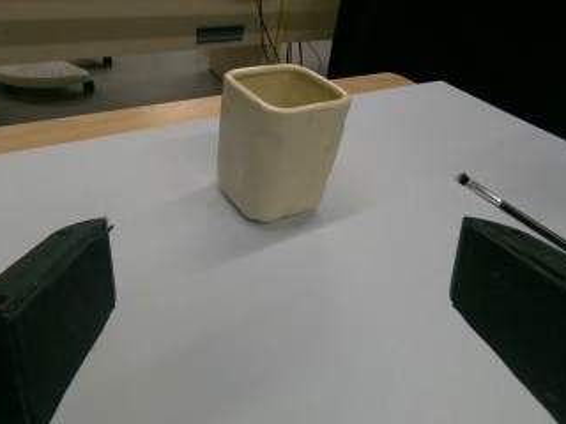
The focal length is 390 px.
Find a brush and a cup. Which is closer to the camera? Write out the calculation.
Brush: at (531, 219), depth ≈ 37.0 cm
Cup: at (280, 140), depth ≈ 27.1 cm
Compare the depths: 27.1 < 37.0
Closer to the camera: cup
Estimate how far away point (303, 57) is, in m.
1.887
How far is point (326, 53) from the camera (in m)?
1.917
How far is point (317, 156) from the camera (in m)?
0.299
